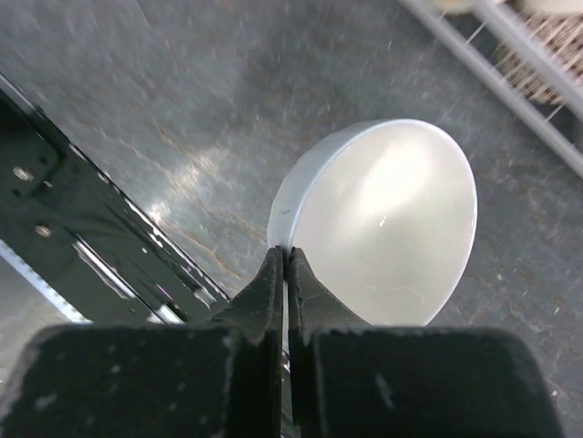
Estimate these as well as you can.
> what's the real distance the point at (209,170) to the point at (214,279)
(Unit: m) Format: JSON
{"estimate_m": 0.100}
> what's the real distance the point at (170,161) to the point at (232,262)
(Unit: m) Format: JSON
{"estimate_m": 0.105}
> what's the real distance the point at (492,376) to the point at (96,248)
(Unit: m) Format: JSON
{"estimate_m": 0.356}
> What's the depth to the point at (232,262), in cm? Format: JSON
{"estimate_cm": 32.4}
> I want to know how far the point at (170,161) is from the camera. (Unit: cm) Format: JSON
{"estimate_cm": 31.5}
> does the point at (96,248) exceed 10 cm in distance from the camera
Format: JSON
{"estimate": true}
